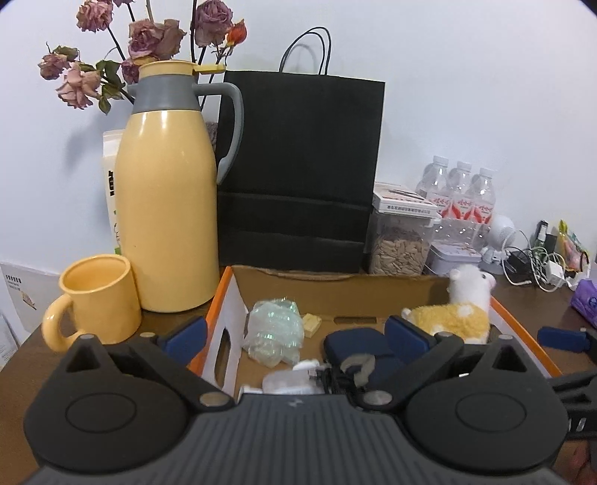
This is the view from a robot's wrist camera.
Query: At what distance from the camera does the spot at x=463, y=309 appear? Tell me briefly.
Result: From the lens, the spot at x=463, y=309 is about 26.4 centimeters away.
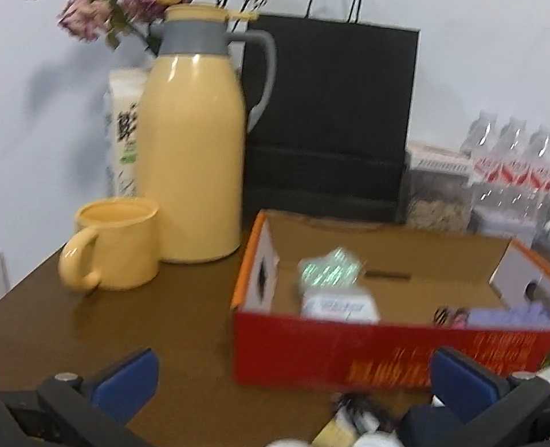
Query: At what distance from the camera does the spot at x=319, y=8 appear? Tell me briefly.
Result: From the lens, the spot at x=319, y=8 is about 65.5 centimeters away.
